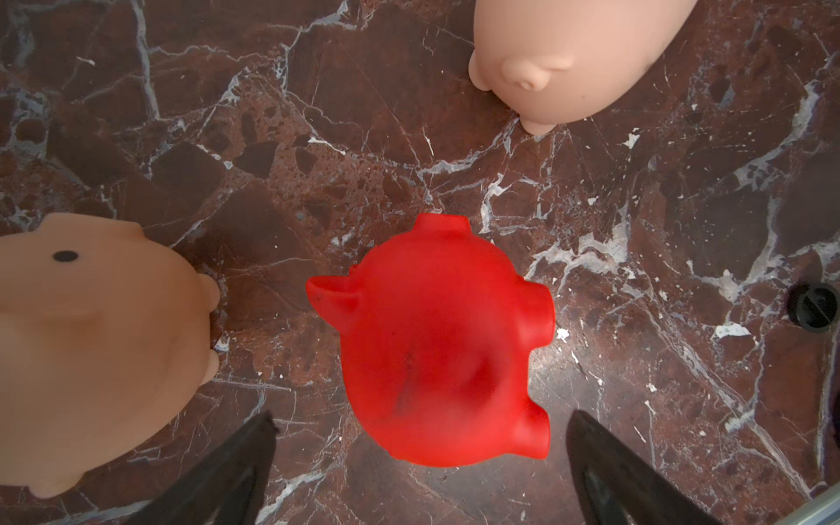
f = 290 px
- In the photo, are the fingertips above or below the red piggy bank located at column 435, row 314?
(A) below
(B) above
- A
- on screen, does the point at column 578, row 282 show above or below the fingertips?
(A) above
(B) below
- A
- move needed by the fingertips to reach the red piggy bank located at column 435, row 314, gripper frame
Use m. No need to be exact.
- right: 0.01m; up: 0.02m; forward: 0.03m
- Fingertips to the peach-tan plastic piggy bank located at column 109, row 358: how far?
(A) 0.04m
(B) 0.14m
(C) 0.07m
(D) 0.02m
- B
